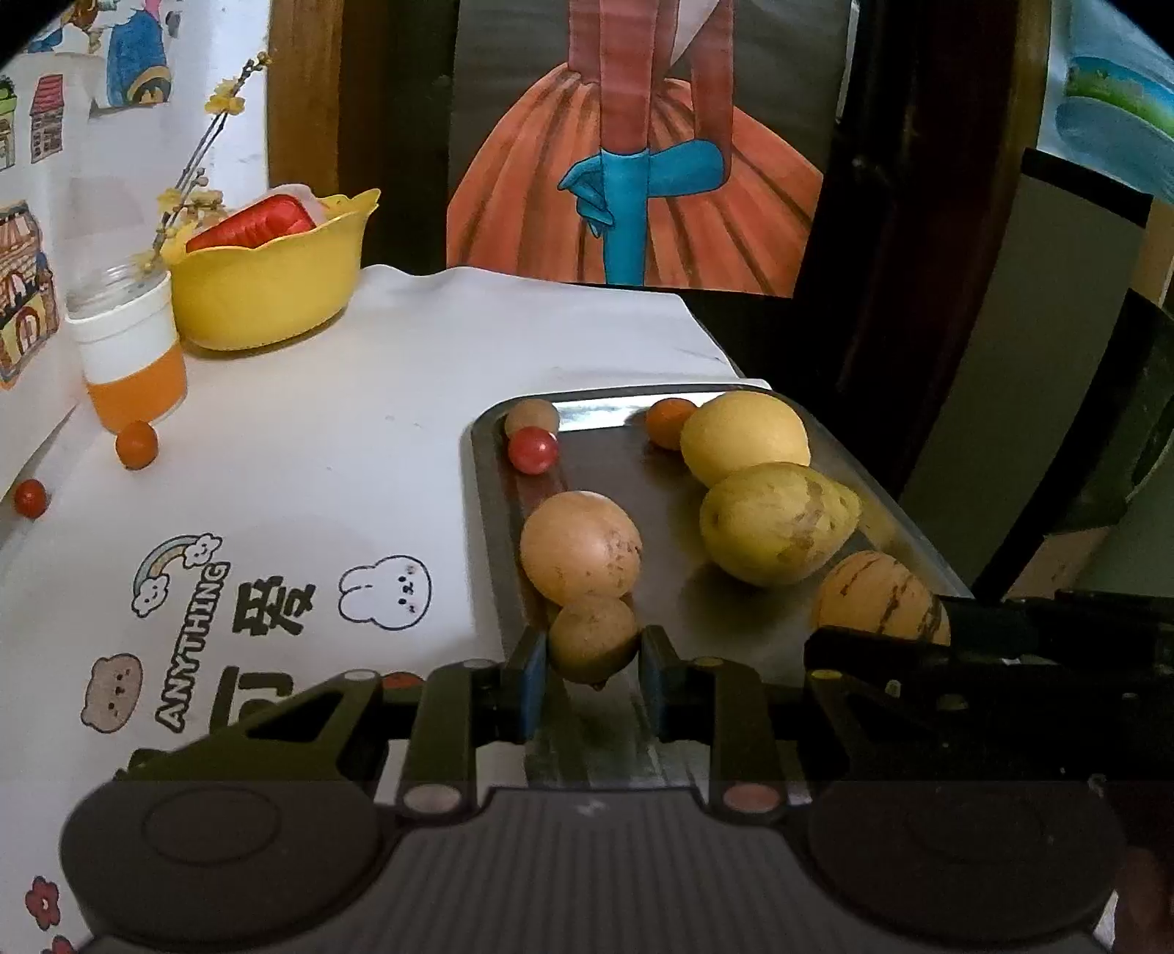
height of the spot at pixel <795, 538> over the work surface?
45 mm

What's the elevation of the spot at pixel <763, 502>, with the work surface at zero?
51 mm

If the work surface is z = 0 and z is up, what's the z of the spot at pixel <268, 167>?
140 mm

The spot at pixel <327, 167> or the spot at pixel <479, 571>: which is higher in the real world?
the spot at pixel <327, 167>

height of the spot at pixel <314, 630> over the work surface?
0 mm

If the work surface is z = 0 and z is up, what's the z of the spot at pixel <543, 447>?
17 mm

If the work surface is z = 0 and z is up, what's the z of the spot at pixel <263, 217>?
109 mm

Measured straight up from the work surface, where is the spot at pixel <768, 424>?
55 mm

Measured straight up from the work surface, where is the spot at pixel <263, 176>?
130 mm

